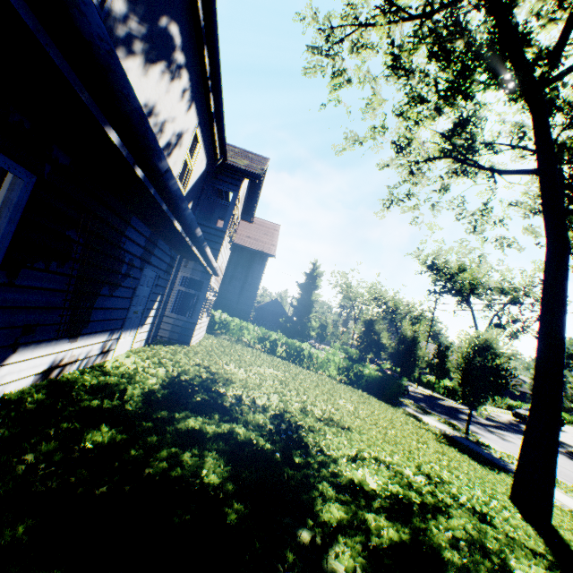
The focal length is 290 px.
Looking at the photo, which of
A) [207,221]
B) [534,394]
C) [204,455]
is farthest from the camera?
[207,221]

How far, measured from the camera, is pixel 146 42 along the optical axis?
4.14 meters

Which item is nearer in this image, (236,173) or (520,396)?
(236,173)

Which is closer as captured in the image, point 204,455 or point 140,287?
point 204,455

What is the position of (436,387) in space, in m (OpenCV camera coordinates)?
(19.87, 13.35, 37.97)

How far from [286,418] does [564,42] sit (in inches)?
489

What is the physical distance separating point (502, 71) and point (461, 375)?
15.4 metres

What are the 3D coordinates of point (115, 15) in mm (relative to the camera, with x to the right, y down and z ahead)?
(-2014, -3198, 3383)

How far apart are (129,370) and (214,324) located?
13.5 m

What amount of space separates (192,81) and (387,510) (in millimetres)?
8567

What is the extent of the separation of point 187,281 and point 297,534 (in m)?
8.97

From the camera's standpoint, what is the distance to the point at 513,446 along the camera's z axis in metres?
17.5

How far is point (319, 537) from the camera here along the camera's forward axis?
3.01 metres

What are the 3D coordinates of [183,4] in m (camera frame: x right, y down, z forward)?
(-1.74, -4.76, 4.83)

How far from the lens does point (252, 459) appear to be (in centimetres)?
397

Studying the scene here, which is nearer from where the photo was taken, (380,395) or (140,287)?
(140,287)

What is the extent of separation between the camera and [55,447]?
2754 mm

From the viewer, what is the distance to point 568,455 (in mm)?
19875

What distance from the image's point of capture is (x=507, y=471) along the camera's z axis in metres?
11.6

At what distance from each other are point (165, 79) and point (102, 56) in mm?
4627

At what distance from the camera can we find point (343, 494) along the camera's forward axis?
398 cm

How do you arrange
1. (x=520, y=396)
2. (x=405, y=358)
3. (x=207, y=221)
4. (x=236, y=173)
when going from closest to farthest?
(x=236, y=173) < (x=207, y=221) < (x=405, y=358) < (x=520, y=396)

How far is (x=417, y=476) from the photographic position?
6273 mm
